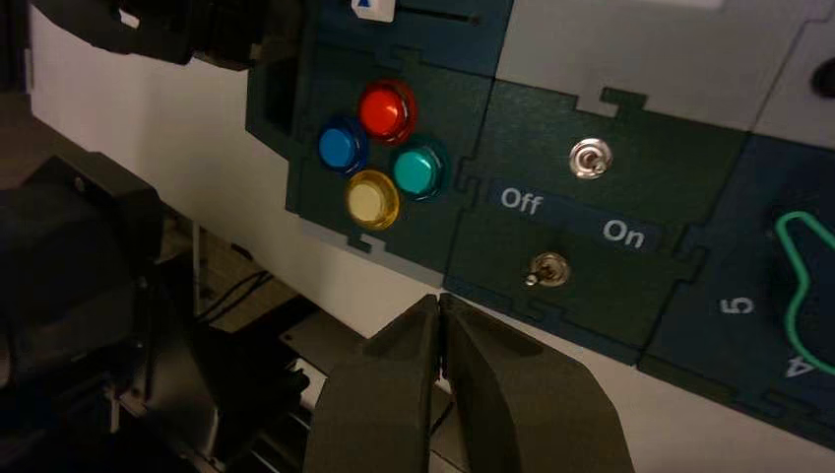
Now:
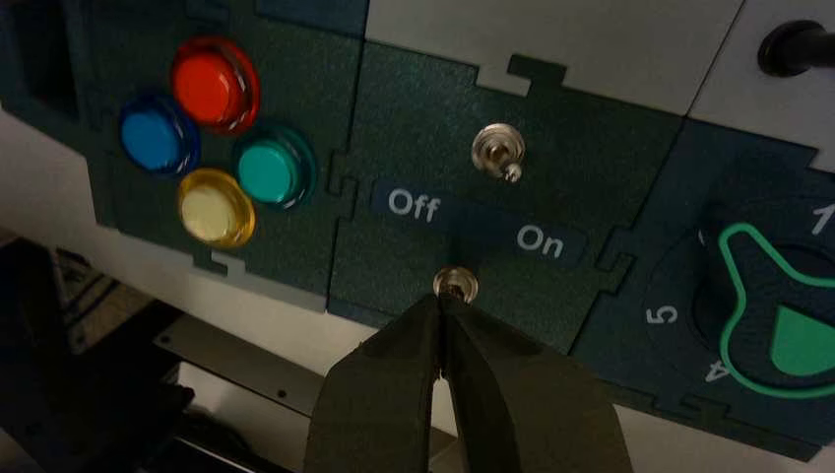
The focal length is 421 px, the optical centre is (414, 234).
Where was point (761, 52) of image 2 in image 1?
[813, 80]
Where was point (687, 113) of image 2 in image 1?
[751, 130]
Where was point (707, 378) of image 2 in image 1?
[787, 374]
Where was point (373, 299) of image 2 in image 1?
[481, 278]
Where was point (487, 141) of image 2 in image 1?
[582, 151]
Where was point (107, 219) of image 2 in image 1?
[292, 205]
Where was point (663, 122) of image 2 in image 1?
[729, 137]
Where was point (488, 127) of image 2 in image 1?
[583, 141]
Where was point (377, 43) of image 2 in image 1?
[504, 81]
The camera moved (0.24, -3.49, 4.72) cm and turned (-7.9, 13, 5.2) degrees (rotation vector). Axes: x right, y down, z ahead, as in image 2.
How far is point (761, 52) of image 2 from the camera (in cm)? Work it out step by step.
In image 1: (813, 80)
Lens distortion: small
Corrected for the turn = (813, 80) rotated by (7.9, -13, -5.2) degrees = (663, 13)
Disparity in x = 663 - 761 = -98 px
Pixels from centre = 663 - 414 = 249 px
Depth = (focal length · move right - pixels from centre · move ahead) / disparity = (421 · 0.24 - 249 · 4.72) / (-98) = (101.04 - 1175.28) / (-98) = -1074.24 / (-98) = 11.0 cm
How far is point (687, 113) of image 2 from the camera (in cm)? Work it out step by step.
In image 1: (751, 130)
Lens distortion: small
Corrected for the turn = (751, 130) rotated by (7.9, -13, -5.2) degrees = (616, 61)
Disparity in x = 616 - 687 = -71 px
Pixels from centre = 616 - 414 = 202 px
Depth = (focal length · move right - pixels from centre · move ahead) / disparity = (421 · 0.24 - 202 · 4.72) / (-71) = (101.04 - 953.44) / (-71) = -852.4 / (-71) = 12.0 cm
